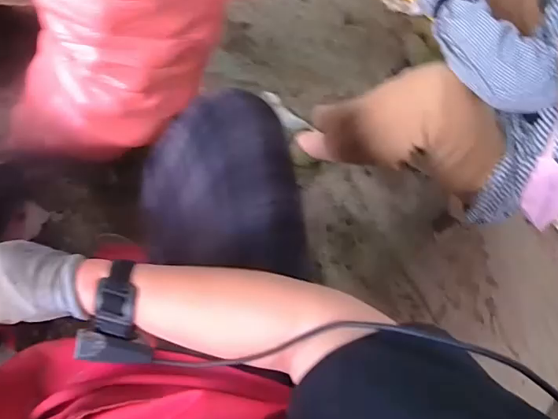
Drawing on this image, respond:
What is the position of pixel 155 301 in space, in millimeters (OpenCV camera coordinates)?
(-105, 81, 403)

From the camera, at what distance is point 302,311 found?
1.276 ft

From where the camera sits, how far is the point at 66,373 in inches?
21.95

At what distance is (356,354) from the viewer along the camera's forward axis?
301 millimetres

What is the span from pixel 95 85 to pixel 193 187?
0.32m

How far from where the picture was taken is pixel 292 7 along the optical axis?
1.21m

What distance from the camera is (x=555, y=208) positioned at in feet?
2.79

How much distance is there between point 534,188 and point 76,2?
0.84m

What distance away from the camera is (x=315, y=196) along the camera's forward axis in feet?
3.41

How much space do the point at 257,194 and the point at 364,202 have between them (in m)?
0.62

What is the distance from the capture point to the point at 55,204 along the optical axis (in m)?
0.86

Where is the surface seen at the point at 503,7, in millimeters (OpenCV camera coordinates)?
(522, -443, 949)

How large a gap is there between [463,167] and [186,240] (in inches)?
18.13

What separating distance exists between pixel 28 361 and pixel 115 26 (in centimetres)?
45.4

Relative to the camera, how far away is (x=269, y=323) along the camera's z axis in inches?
15.57

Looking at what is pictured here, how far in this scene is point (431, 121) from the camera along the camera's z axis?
0.62 meters

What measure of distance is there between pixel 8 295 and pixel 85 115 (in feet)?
1.41

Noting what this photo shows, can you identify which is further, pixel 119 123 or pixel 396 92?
pixel 119 123

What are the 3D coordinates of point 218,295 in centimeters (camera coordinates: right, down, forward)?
(-5.0, 7.2, 40.0)
